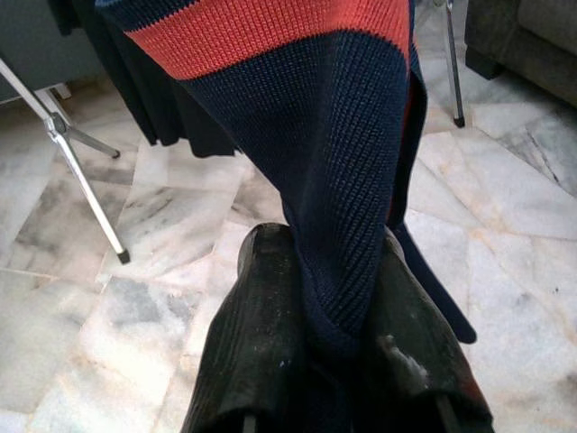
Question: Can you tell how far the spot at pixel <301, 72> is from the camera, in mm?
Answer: I'd say 70 millimeters.

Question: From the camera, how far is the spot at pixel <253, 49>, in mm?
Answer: Approximately 68 millimeters.

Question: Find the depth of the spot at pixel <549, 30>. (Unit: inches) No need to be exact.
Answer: 35 inches, roughly.

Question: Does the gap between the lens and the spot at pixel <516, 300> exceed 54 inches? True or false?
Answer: False

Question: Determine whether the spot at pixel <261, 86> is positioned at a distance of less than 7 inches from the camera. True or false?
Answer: True

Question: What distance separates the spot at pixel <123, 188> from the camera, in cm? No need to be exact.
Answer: It's about 107 centimeters away.

